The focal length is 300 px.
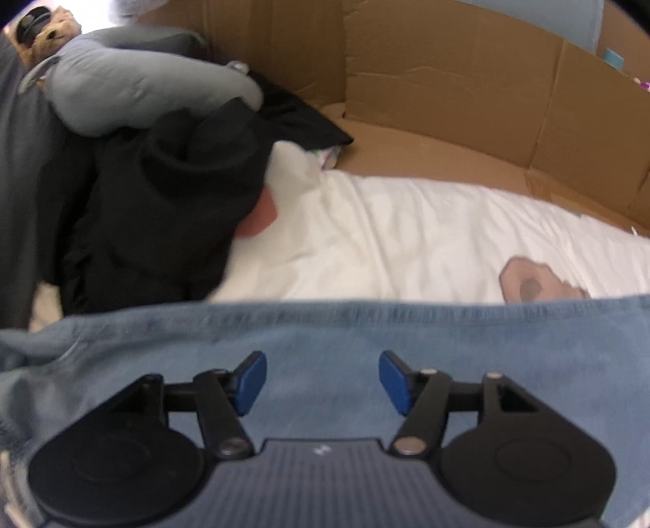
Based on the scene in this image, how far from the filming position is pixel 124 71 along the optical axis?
159 mm

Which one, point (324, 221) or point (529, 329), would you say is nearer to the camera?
point (529, 329)

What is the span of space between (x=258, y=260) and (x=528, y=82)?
0.381 meters

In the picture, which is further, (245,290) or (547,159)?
(547,159)

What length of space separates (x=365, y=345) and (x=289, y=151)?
184mm

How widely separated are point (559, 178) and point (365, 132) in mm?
293

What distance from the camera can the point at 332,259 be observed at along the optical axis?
23.2cm

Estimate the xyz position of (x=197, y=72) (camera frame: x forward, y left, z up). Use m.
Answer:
(0.202, 0.112, 0.186)

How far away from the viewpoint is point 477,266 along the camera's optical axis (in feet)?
0.757

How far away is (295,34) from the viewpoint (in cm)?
30.4

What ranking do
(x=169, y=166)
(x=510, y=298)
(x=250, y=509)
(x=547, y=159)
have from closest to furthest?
(x=250, y=509) < (x=169, y=166) < (x=510, y=298) < (x=547, y=159)

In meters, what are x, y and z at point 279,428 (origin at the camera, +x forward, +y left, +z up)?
(0.171, 0.028, -0.091)

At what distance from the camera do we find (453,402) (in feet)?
0.269

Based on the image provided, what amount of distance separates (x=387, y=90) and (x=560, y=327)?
35.5 cm

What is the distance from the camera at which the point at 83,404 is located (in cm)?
16.5

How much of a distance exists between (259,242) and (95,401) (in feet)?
0.600

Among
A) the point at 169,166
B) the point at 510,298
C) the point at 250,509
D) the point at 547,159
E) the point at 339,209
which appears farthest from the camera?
the point at 547,159

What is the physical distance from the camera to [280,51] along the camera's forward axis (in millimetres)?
332

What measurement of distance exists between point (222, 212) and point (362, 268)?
0.110 meters

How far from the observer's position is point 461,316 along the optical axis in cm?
20.2

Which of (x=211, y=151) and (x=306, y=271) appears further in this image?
(x=306, y=271)

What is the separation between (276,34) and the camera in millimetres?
306

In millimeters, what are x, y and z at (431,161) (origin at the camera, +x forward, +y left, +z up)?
(344, -136, 153)
